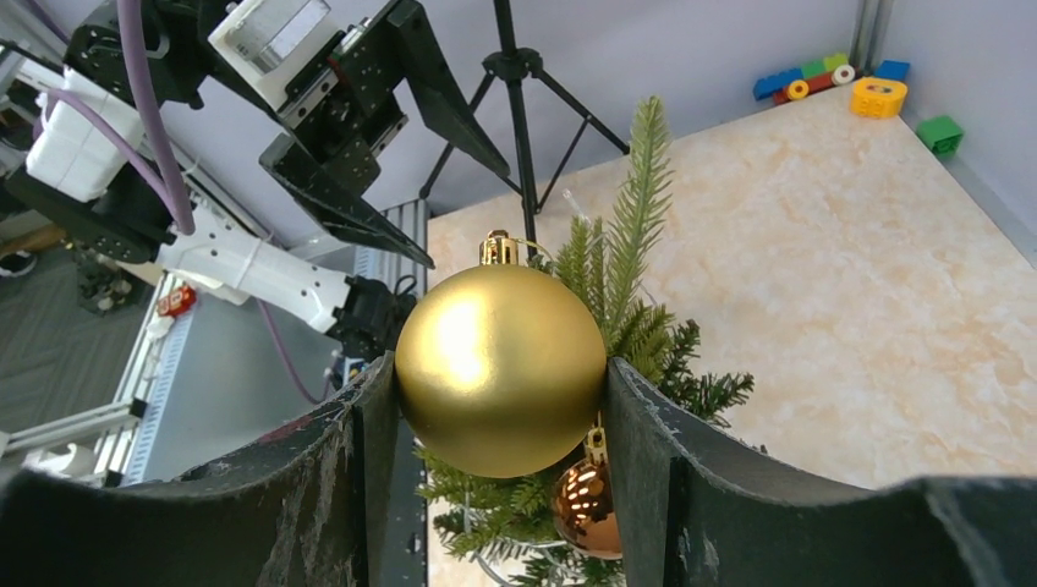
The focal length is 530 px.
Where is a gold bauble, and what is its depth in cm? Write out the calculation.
Pixel: (501, 345)
Endpoints: (500, 264), (500, 477)
Size in the image = 477 - 264 = 213 px
Real size ~ 5.4 cm
Depth = focal length * real size / size in the image = 530 * 5.4 / 213 = 13.4 cm
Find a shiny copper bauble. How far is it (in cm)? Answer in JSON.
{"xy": [581, 504], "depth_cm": 21.2}
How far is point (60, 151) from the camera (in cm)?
43.8
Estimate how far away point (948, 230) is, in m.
0.602
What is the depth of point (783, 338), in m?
0.598
